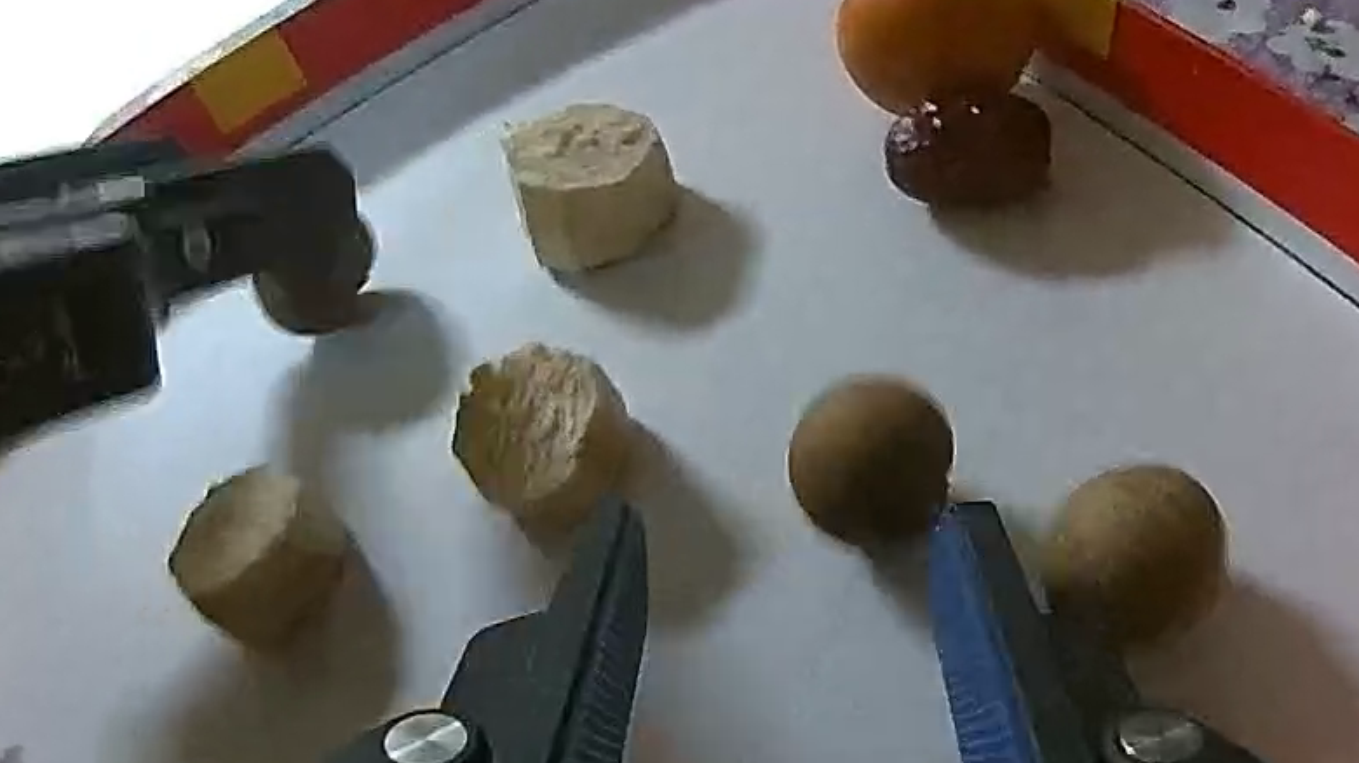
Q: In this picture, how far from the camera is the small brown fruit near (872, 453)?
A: 13.3 cm
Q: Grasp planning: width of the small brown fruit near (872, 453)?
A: 2.1 cm
